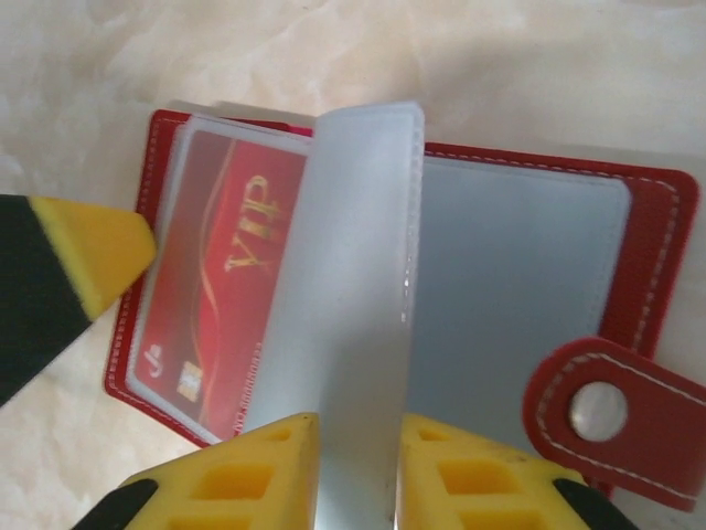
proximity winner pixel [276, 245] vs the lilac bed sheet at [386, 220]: no lilac bed sheet visible
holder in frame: yes
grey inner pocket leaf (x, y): [353, 277]
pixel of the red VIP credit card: [215, 287]
